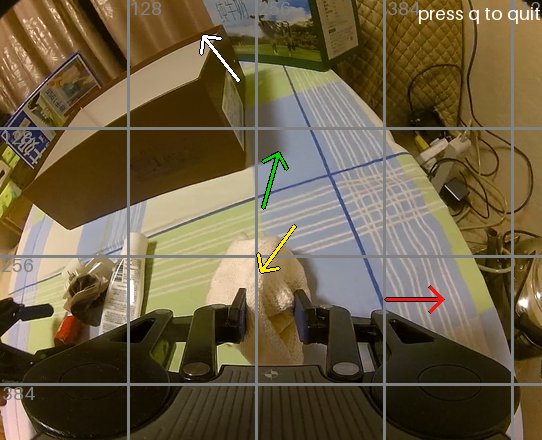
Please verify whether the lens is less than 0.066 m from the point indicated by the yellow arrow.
no

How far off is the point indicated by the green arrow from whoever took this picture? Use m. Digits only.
0.282

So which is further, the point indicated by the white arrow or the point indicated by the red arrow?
point indicated by the white arrow

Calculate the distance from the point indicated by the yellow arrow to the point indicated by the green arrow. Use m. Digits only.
0.186

